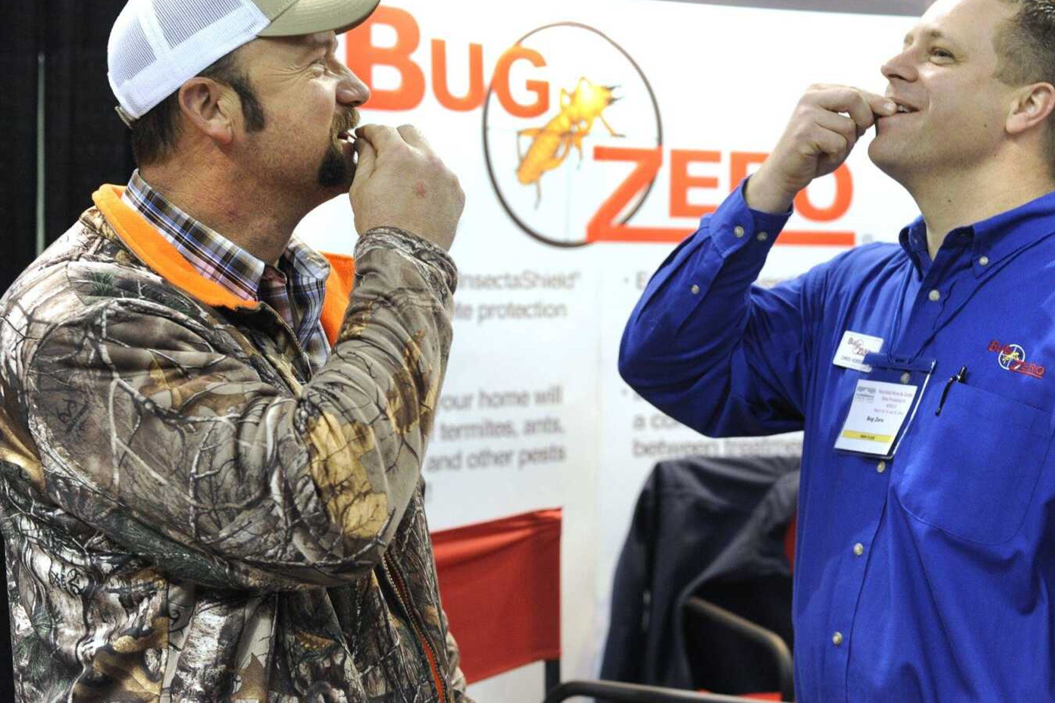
Of the spot at [75, 129] and the spot at [536, 460], the lower depth value goes to the spot at [75, 129].
Seen from the camera, the beige and white trucker cap lies at a depth of 1.65 m.
The z-distance from the camera to the orange fleece collar at pixel [194, 281] is 1.60 m.
From the beige and white trucker cap at pixel [219, 14] to the name badge at pixel [882, 407] it is 0.71 m.
Comparing the spot at [779, 561] and the spot at [429, 184], the smaller distance from the camera belongs to the spot at [429, 184].
Along the camera's viewing axis, the name badge at pixel [882, 407] is 1.80 m out.
